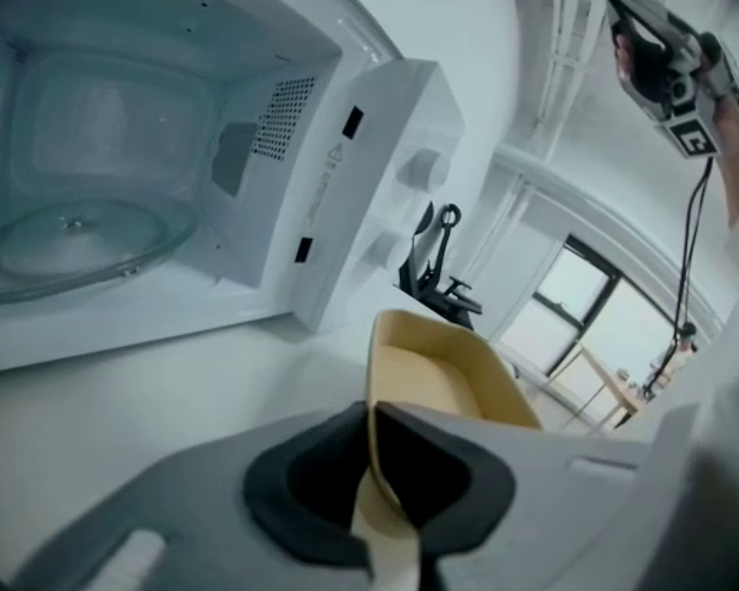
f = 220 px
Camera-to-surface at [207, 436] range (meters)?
About 0.096 metres.
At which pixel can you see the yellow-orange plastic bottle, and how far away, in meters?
Yellow-orange plastic bottle not visible.
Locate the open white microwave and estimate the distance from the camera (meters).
[327, 148], 0.136 metres
